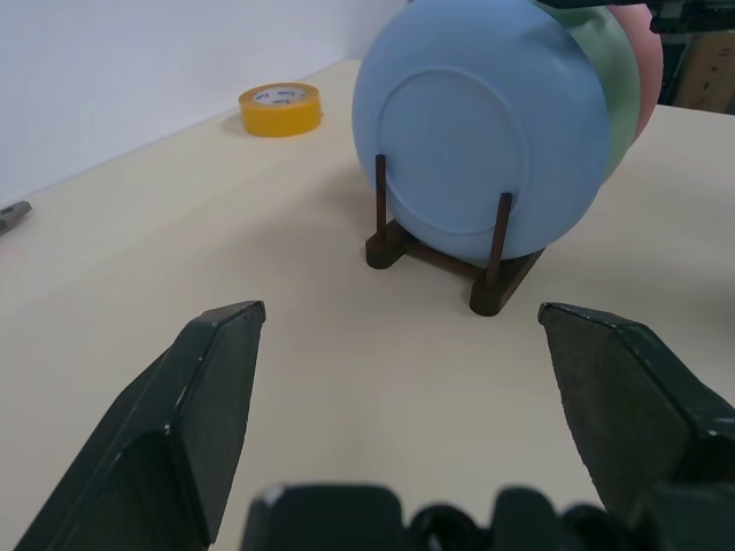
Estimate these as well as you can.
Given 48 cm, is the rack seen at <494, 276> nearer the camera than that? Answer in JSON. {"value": true}
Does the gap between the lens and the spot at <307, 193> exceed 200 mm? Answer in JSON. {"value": true}
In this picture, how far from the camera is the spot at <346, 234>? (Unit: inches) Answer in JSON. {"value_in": 14.9}
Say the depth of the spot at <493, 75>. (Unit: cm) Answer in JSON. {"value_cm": 23.0}
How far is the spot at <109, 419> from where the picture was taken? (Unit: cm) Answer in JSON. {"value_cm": 6.0}
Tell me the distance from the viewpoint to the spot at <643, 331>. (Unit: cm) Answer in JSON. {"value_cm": 7.4}
